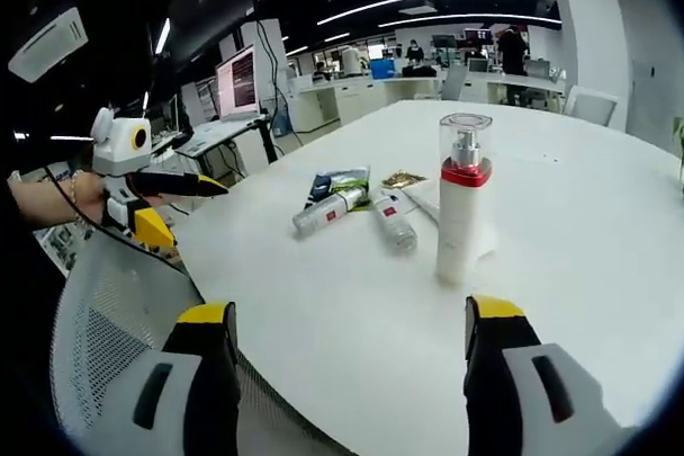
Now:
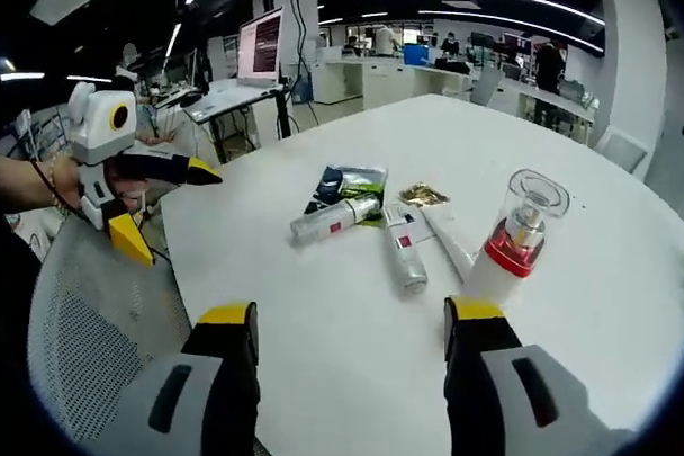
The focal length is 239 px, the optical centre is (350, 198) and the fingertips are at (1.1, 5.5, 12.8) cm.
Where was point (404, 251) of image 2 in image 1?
[391, 217]
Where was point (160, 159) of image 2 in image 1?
[173, 176]
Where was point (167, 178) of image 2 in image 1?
[179, 192]
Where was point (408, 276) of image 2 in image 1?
[398, 235]
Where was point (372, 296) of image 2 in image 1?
[370, 262]
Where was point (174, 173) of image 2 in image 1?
[186, 189]
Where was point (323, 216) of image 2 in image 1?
[319, 208]
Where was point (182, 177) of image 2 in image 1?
[193, 191]
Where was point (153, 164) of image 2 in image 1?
[167, 181]
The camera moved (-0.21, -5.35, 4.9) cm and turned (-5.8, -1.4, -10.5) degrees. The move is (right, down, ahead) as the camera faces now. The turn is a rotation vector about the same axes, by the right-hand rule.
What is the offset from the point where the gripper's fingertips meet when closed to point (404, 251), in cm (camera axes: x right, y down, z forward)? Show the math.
Match in image 1: (391, 217)
Lens distortion: small
With the camera's turn undone = (391, 217) rotated by (5.8, 1.4, 10.5) degrees = (395, 201)
Shift in y = 201 − 251 = -50 px
Pixels from centre = 201 − 198 = 3 px
Depth = (focal length × move down − pixels from centre × move ahead) / shift = (239 × (-5.35) − 3 × 4.9) / (-50) = (-1278.65 − 14.7) / (-50) = -1293.35 / (-50) = 25.9 cm
Right of the camera ≈ 6.1 cm
Down from the camera ≈ 6.0 cm
Offset = (right, down, depth) − fingertips = (6.1, 6.0, 25.9) − (1.1, 5.5, 12.8) = (5.0, 0.5, 13.1) cm
Between the fingers? no
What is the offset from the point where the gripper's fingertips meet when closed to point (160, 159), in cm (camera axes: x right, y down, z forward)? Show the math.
Match in image 1: (173, 176)
Lens distortion: too large to triangulate
Estimated depth ≈ 20.5 cm
Right of the camera ≈ -21.6 cm
Down from the camera ≈ -4.5 cm
Offset = (right, down, depth) − fingertips = (-21.6, -4.5, 20.5) − (1.1, 5.5, 12.8) = (-22.7, -10.0, 7.7) cm
Between the fingers? no
